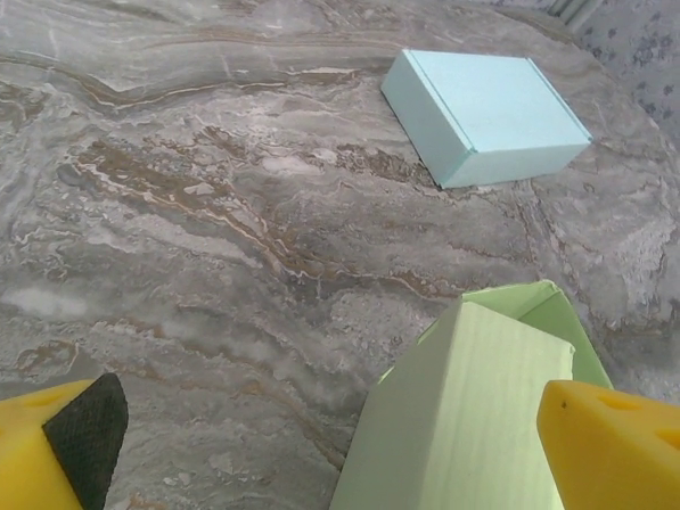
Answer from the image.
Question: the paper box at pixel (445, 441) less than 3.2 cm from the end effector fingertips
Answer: no

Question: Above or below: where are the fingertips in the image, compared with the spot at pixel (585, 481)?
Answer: above

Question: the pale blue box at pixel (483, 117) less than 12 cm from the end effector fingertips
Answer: no

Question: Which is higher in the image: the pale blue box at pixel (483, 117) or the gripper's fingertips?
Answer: the pale blue box at pixel (483, 117)

